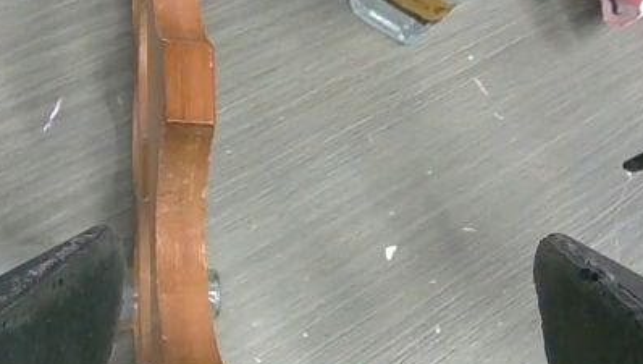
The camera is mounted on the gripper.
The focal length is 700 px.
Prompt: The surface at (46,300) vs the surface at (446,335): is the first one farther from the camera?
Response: no

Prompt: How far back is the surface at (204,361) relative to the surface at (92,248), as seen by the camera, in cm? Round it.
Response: 6 cm

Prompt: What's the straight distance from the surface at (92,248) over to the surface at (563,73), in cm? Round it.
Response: 51 cm

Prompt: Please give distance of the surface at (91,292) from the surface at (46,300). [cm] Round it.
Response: 2 cm

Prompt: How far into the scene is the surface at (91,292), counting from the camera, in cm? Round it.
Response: 13 cm

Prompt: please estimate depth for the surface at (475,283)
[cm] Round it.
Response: 50 cm

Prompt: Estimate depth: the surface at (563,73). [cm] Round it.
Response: 57 cm

